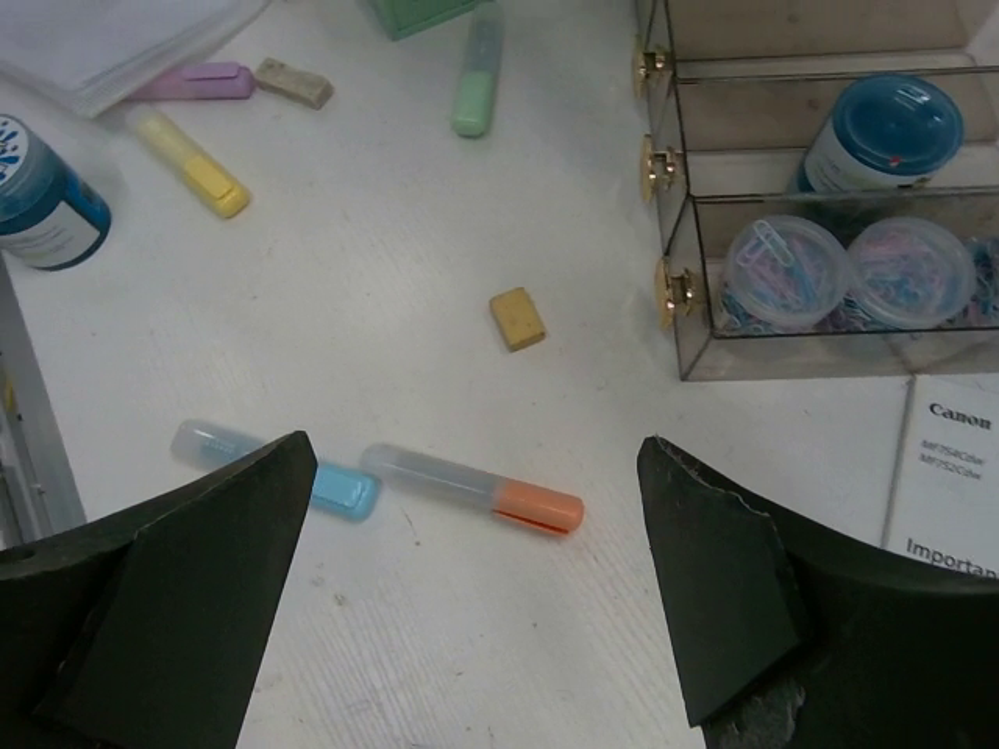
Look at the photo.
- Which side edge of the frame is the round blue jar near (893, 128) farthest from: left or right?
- left
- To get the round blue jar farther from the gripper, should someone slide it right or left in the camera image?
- right
